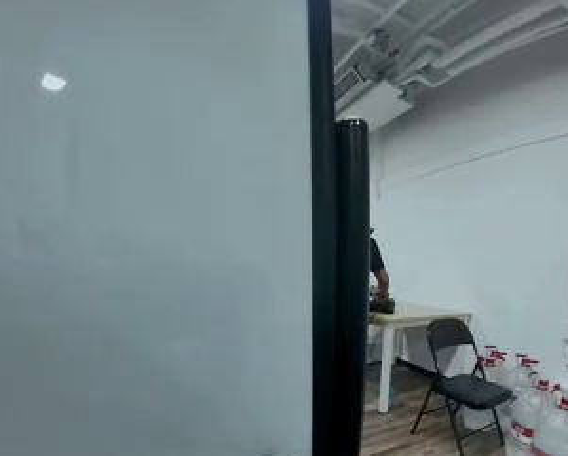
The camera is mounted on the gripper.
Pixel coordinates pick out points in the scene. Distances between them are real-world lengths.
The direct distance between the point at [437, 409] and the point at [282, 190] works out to 249 centimeters.
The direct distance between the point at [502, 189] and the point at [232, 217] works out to 278 centimeters.
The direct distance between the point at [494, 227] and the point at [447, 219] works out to 56 centimeters.
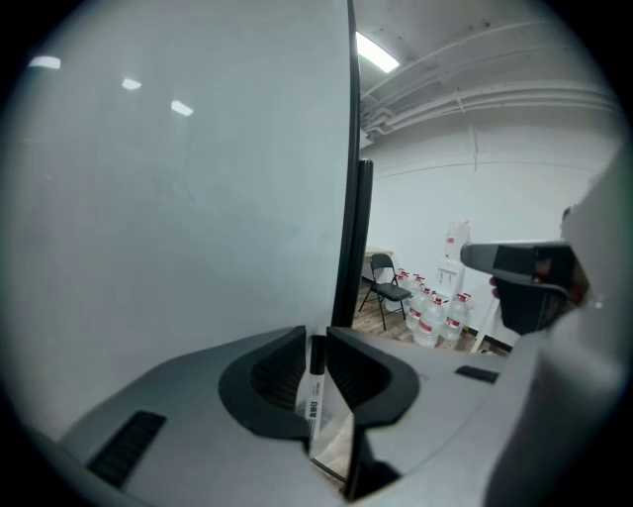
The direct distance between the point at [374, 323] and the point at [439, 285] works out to 98 centimeters.
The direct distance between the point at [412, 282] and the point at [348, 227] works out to 226 centimeters.
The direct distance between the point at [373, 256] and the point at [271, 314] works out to 189 centimeters.
